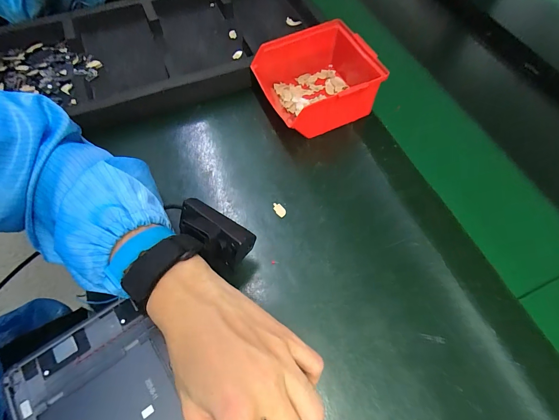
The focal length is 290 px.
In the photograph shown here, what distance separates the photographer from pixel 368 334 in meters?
0.283

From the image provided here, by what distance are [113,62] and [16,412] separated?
429mm

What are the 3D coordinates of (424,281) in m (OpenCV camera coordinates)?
(0.150, 0.074, 0.303)

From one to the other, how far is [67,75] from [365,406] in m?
0.539

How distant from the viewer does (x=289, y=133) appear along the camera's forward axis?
1.267ft

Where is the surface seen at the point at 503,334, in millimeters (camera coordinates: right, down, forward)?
(213, 118, 279)

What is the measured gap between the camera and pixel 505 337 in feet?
0.910

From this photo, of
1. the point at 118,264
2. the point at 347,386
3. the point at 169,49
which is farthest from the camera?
the point at 169,49

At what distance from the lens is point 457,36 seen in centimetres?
74.3

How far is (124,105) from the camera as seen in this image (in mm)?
366

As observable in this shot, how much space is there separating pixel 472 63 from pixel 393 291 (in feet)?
2.459

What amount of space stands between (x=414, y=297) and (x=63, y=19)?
61.5 centimetres

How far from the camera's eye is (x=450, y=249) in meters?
0.315

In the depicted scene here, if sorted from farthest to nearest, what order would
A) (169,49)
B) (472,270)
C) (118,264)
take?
(169,49) → (472,270) → (118,264)

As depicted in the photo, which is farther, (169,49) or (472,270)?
(169,49)

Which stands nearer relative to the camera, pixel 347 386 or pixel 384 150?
pixel 347 386

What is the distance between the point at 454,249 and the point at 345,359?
6.48 inches

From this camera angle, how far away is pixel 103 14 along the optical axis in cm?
47.1

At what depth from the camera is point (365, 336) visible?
0.925 feet

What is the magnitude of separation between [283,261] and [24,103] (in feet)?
0.940

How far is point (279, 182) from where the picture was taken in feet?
1.181

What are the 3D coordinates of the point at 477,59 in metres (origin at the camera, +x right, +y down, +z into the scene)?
(0.498, -0.378, 0.739)

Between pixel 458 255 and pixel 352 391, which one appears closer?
pixel 352 391
